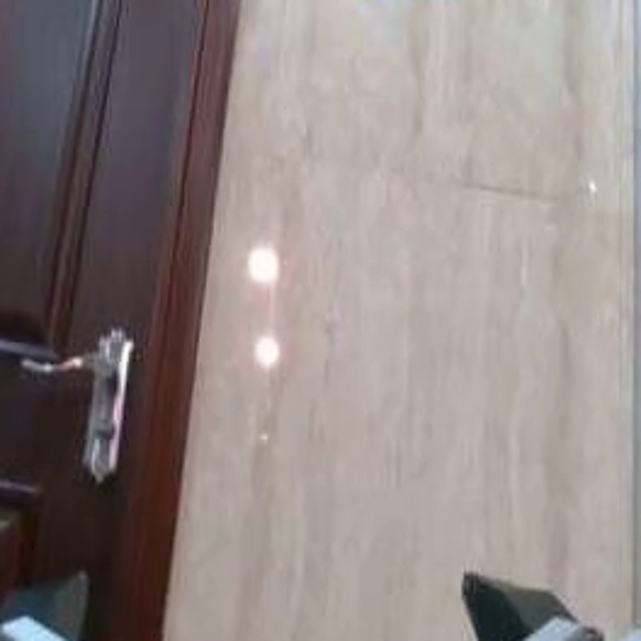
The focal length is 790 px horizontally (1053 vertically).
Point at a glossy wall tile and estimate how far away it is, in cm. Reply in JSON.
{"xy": [413, 406], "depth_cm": 92.2}
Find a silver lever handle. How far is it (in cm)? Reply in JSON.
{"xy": [108, 360], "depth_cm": 103.4}
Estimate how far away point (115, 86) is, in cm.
114.0
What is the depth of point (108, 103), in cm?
113.4
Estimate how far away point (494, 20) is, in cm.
103.4
